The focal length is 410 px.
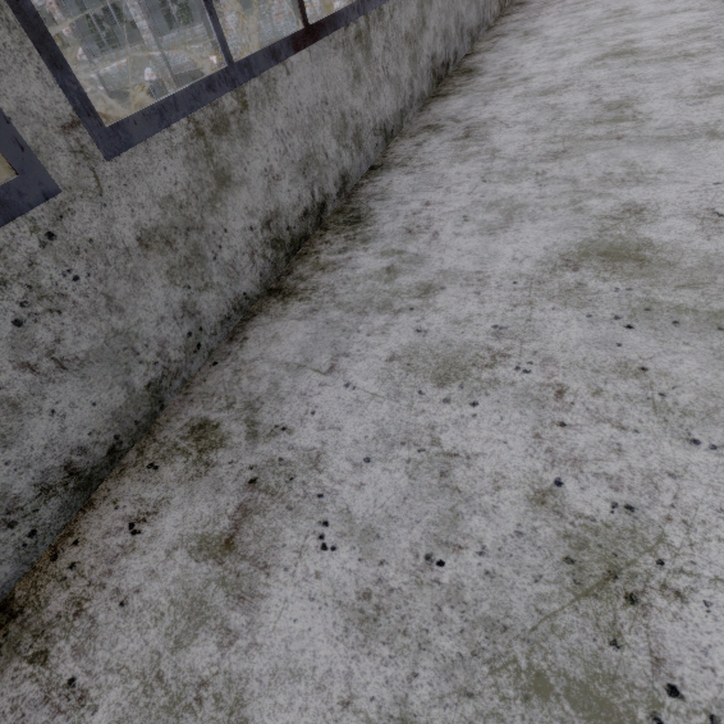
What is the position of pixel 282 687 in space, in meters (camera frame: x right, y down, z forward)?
(-0.18, 0.72, 0.88)

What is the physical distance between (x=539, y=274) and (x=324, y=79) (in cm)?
170

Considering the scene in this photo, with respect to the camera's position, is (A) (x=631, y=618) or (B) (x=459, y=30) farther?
(B) (x=459, y=30)

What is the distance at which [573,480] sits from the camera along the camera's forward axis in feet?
3.51

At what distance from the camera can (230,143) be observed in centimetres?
180

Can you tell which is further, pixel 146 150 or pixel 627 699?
pixel 146 150

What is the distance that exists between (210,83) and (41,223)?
36.3 inches

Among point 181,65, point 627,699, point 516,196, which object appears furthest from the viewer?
point 181,65

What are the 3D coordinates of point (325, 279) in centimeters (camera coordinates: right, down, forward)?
(-18, -41, 206)

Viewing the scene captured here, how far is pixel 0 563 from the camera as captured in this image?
1.17m

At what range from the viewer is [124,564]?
1178 millimetres

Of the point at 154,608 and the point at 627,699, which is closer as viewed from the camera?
the point at 627,699

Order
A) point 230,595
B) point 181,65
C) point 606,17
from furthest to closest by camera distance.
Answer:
point 181,65 → point 606,17 → point 230,595

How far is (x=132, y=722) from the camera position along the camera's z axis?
35.3 inches

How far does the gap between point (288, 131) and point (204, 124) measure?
0.59 m

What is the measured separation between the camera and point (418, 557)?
1.02 metres

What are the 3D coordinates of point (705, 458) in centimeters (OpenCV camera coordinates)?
(86, 24, 104)

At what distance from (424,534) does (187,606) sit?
2.14 feet

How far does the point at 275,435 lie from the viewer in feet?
4.60

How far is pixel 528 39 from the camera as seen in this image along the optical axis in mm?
4667

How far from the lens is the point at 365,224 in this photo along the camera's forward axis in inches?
93.8

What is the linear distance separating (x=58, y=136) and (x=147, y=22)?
22.1 meters

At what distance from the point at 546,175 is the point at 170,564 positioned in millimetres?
2512
